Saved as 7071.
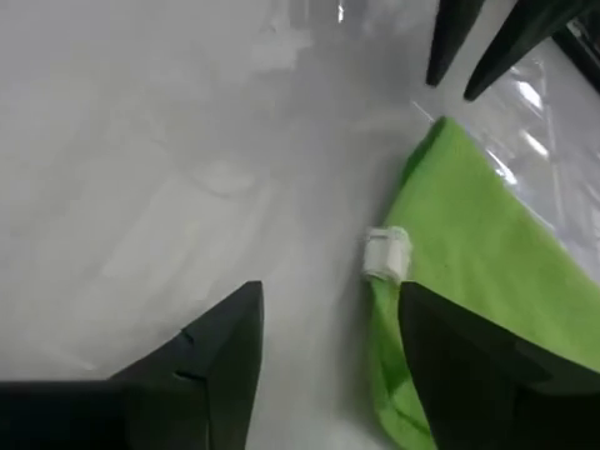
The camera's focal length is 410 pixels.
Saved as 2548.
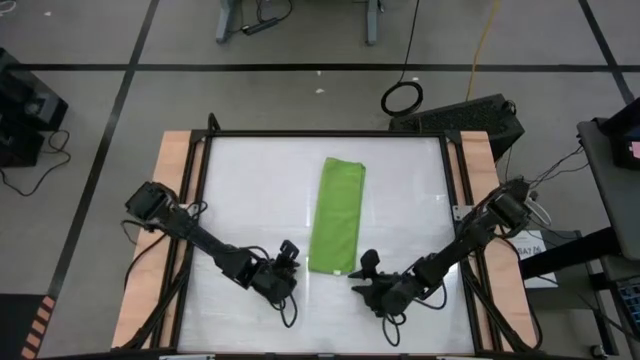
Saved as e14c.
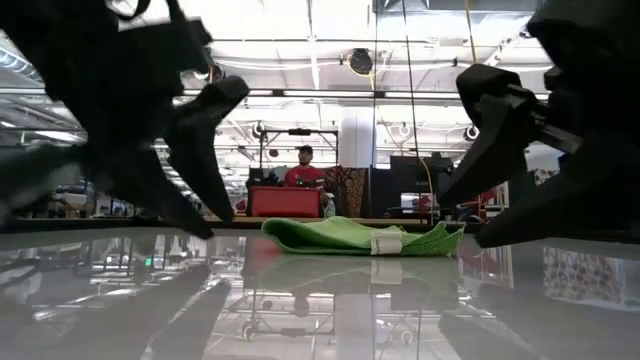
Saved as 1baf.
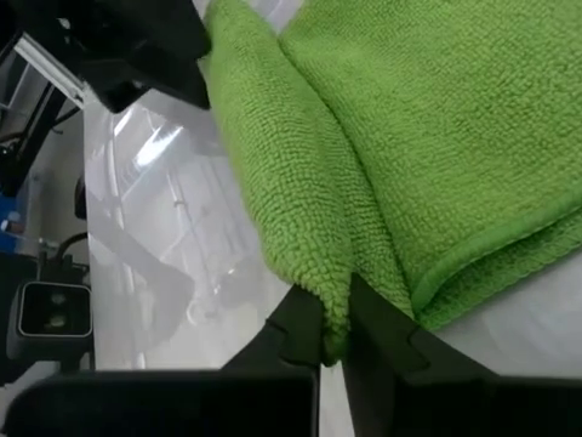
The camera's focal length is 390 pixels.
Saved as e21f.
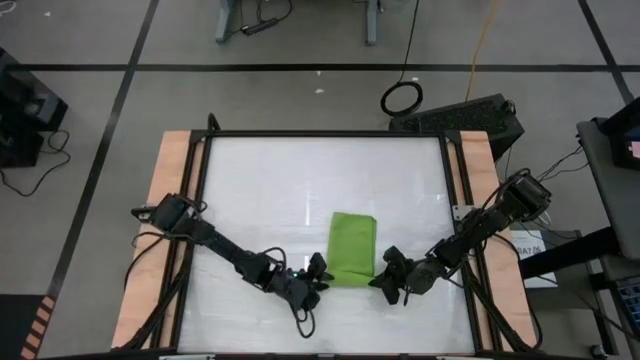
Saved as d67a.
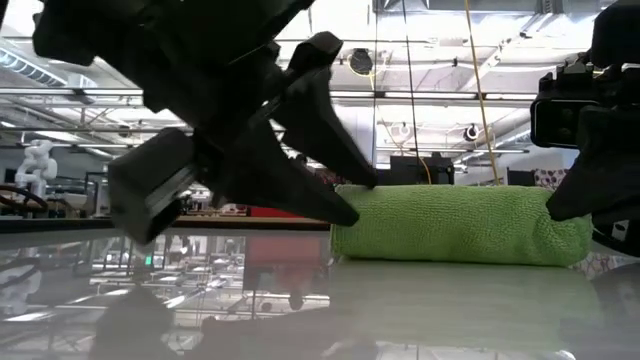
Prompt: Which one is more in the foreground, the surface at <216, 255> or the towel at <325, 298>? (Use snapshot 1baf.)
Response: the towel at <325, 298>

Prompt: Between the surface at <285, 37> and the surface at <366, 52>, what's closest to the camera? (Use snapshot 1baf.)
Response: the surface at <366, 52>

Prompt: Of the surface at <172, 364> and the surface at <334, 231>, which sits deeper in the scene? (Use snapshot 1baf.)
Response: the surface at <172, 364>

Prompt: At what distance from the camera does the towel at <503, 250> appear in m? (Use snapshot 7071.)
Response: ~0.209 meters

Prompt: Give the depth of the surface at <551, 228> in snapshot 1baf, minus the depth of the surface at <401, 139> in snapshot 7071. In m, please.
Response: -0.124 meters

